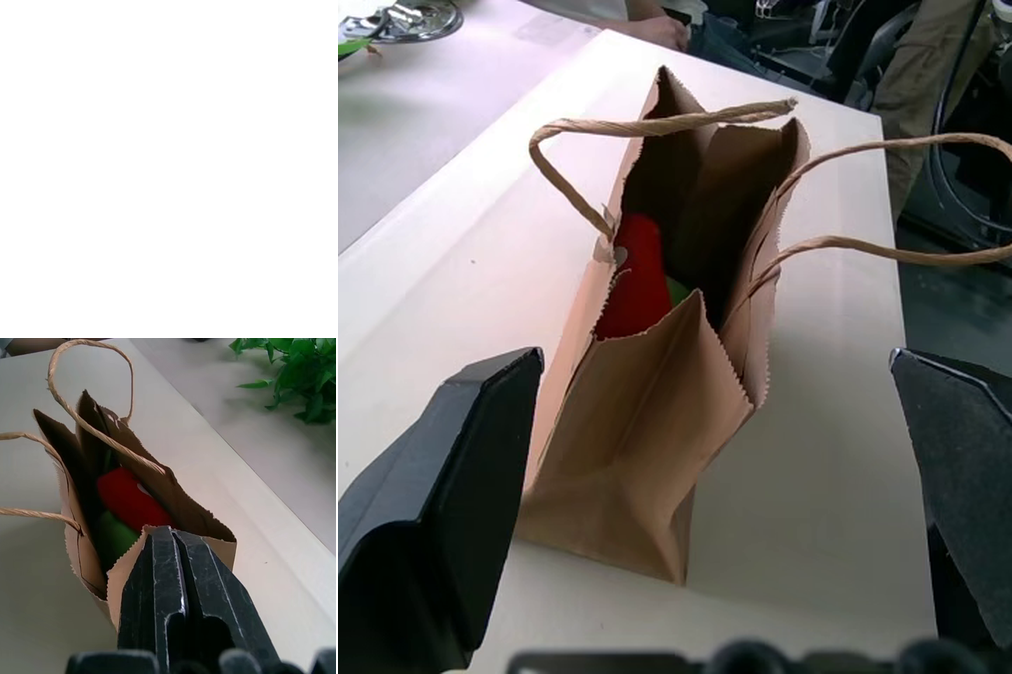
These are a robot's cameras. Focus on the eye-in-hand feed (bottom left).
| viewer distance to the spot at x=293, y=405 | 18.1 in |
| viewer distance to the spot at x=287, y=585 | 11.2 in |
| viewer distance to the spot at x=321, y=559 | 12.0 in |
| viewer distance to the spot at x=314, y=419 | 17.3 in |
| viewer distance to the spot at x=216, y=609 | 2.3 in |
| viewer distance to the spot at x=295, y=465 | 15.3 in |
